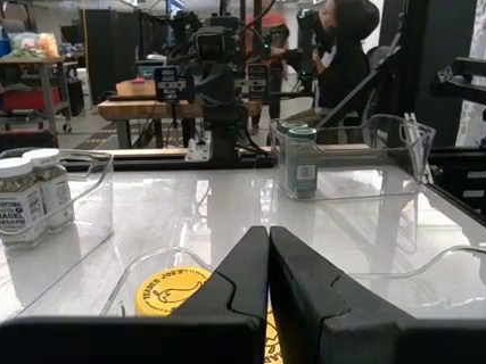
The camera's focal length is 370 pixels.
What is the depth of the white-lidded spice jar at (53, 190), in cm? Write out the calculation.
True size ≈ 10.8 cm
Edges: (39, 150), (66, 223)
Size in pixels = √((66 - 39)² + (223 - 150)²) = 78 px
Depth = focal length × true size / size in pixels = 370 × 10.8 / 78 = 51.2 cm
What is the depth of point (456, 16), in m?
2.614
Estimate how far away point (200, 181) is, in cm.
71.5
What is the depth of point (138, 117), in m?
1.817
